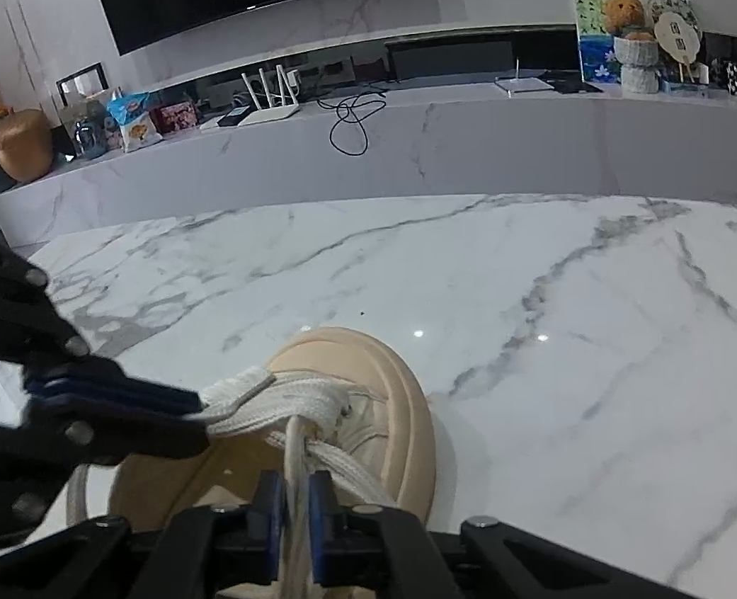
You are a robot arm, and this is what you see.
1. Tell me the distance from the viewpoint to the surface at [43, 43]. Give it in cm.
191 cm
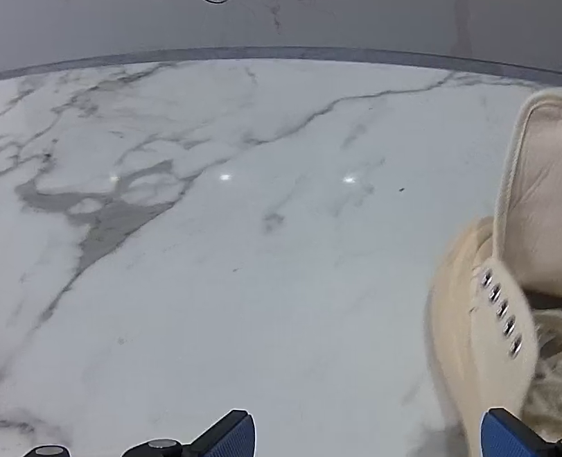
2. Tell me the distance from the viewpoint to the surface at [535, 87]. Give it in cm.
55 cm
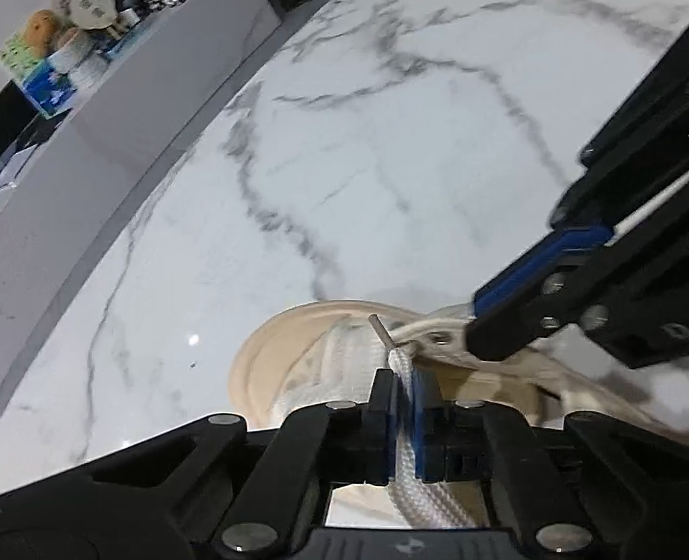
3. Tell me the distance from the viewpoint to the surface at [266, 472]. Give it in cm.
8 cm
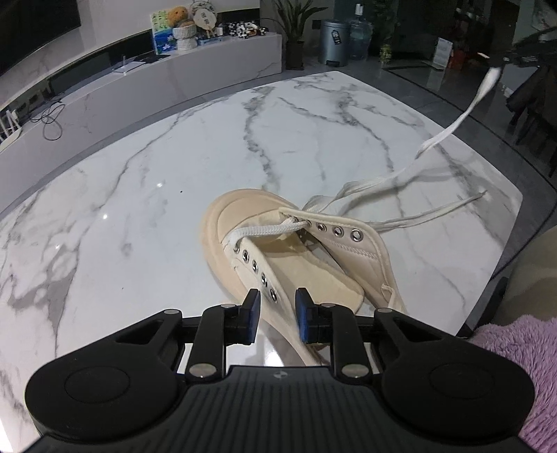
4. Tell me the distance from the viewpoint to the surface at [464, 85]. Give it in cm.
202 cm
